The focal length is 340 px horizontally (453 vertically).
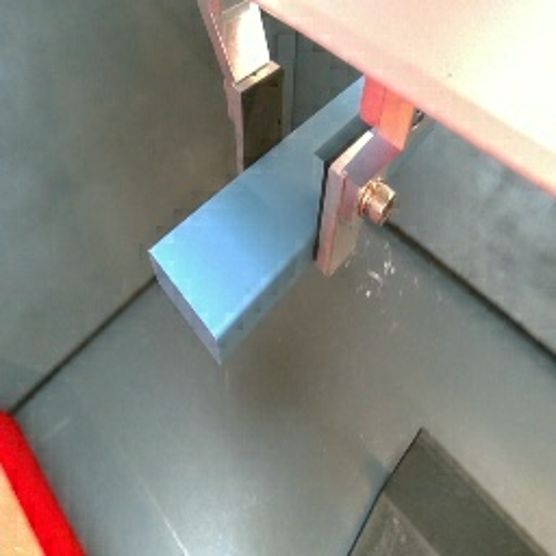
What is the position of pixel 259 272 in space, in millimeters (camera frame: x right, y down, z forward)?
(-5, -2, 132)

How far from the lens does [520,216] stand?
0.259 m

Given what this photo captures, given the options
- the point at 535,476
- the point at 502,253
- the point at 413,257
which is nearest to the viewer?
the point at 535,476

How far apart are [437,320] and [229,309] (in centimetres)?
21.2

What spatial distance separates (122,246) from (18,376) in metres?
0.096

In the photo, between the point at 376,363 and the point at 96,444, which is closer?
the point at 96,444

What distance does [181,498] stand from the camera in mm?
216

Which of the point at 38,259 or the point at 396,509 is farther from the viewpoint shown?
the point at 38,259

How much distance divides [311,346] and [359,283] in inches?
2.44

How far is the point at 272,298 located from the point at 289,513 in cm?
12.9

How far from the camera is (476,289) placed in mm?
275

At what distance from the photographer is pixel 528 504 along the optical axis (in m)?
0.217

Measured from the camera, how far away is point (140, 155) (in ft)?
0.873

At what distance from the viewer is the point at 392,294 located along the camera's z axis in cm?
28.4

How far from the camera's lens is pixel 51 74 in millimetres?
232

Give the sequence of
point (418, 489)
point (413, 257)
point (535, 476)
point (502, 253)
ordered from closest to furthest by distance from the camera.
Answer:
1. point (418, 489)
2. point (535, 476)
3. point (502, 253)
4. point (413, 257)

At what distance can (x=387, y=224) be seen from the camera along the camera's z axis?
31.3 centimetres

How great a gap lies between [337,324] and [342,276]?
1.40 inches

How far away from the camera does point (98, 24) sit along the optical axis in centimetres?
24.5

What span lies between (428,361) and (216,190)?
0.206 m

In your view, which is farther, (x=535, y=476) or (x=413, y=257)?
(x=413, y=257)

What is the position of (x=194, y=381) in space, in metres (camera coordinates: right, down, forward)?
(-0.056, 0.055, 0.249)

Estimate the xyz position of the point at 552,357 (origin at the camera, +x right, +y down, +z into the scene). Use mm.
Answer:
(218, 45, 261)
